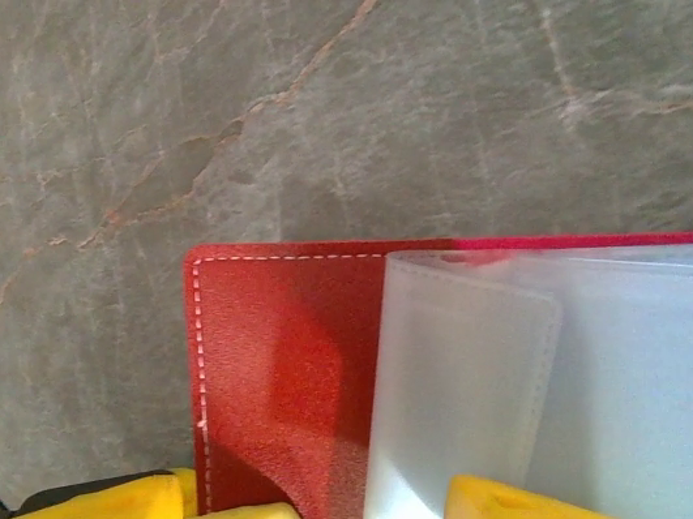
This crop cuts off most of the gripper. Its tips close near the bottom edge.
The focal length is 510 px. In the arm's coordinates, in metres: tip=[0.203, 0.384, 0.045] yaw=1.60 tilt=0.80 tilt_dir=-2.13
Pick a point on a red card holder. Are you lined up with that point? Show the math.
Red card holder: pixel (283, 316)
Where the gripper would land if lowered vertically: (372, 472)
Gap right in the picture ≈ -0.019 m
Gap up in the picture ≈ 0.033 m
Picture right, in the arm's axes = (cos(yaw), sin(yaw)) = (cos(1.60), sin(1.60)) = (-0.029, 1.000)
Picture up, in the arm's axes = (-sin(yaw), cos(yaw)) = (-1.000, -0.029)
Move = gap right × picture right + gap up × picture up = -0.019 × (-0.029, 1.000) + 0.033 × (-1.000, -0.029) = (-0.032, -0.020) m
Target = tip + move = (0.203, 0.384) + (-0.032, -0.020) = (0.171, 0.364) m
Length of the move = √((-0.032)² + (-0.020)²) = 0.038 m
Lined up (within 0.02 m)? 0.038 ≥ 0.02, so no
